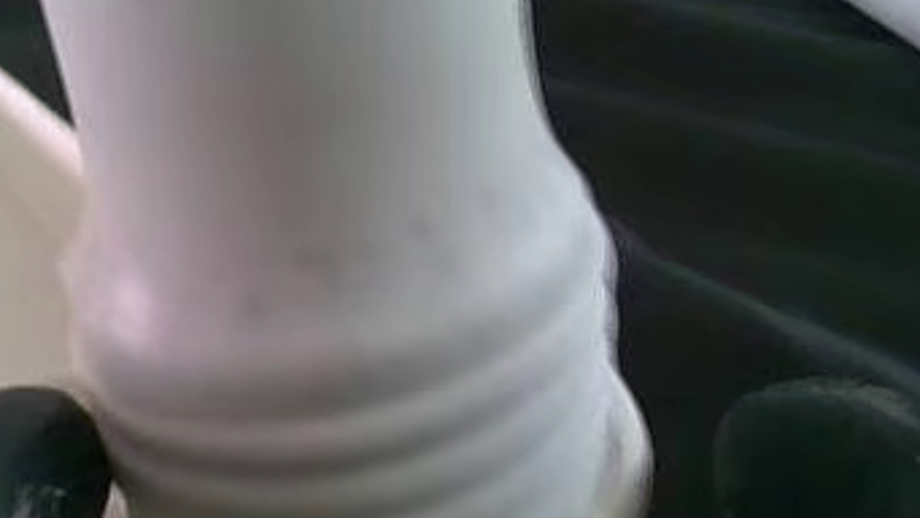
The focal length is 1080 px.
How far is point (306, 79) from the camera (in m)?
0.069
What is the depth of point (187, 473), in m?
0.084
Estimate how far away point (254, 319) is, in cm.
7.7
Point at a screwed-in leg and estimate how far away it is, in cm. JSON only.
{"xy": [281, 106], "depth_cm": 7.0}
